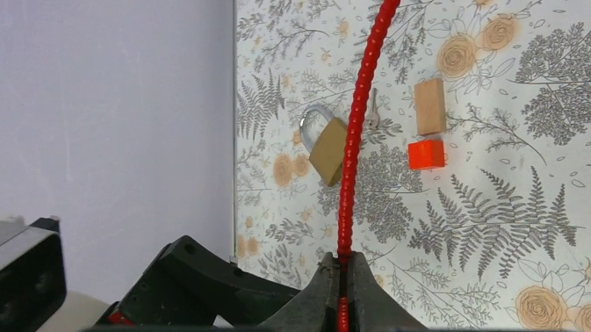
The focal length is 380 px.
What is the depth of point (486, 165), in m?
0.341
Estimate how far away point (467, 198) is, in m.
0.354
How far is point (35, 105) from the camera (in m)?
0.494
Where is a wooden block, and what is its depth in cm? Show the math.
Pixel: (427, 90)
Endpoints: (427, 80), (432, 134)
Size in pixels = √((432 - 427)² + (134 - 80)²) = 54 px
Physical size ≈ 5.2 cm
Depth = focal length · physical size / size in pixels = 380 · 5.2 / 54 = 36.6 cm
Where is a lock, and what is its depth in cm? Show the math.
Pixel: (326, 148)
Endpoints: (317, 171), (325, 108)
Size in pixels = √((325 - 317)² + (171 - 108)²) = 64 px
Physical size ≈ 7.7 cm
Depth = focal length · physical size / size in pixels = 380 · 7.7 / 64 = 45.7 cm
